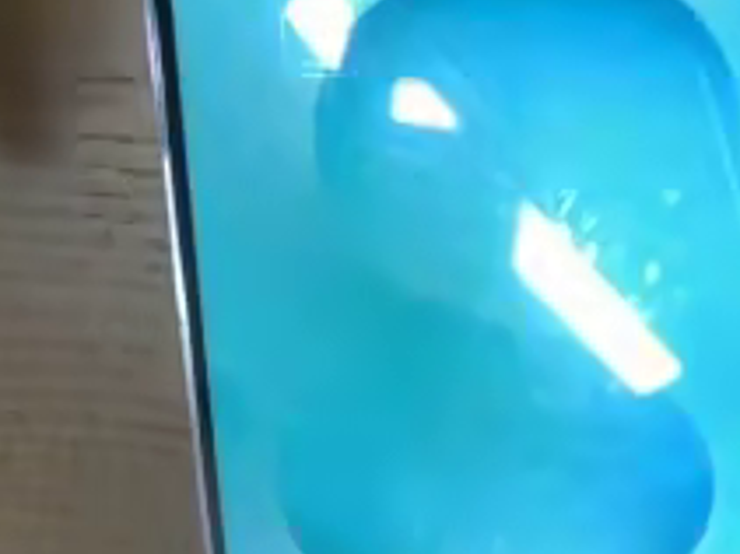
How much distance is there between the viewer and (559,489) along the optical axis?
0.442 ft

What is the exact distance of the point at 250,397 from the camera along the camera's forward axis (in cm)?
13.0

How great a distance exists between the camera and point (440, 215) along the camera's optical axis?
0.368ft

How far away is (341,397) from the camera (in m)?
0.128

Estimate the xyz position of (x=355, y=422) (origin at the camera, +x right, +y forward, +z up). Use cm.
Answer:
(-0.1, 13.1, -1.6)

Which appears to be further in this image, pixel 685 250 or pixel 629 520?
pixel 629 520

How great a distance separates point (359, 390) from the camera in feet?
0.418

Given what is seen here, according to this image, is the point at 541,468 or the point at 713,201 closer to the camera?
the point at 713,201

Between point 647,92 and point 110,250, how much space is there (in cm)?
6.1

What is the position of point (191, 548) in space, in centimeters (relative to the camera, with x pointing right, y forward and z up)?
(-2.4, 15.8, -3.6)

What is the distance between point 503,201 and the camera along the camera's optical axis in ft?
0.363

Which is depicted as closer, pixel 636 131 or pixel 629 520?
pixel 636 131

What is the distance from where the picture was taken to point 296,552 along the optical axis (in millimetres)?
146

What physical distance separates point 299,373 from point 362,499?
2.1 cm

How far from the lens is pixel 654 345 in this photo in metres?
0.121

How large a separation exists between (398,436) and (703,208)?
1.72 inches

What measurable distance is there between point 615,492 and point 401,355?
32 millimetres

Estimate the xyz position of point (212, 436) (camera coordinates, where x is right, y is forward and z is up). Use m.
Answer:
(-0.018, 0.135, -0.018)

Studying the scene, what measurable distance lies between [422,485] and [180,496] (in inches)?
1.37

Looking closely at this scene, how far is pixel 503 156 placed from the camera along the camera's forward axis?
0.108 metres

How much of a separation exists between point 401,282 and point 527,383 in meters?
0.019
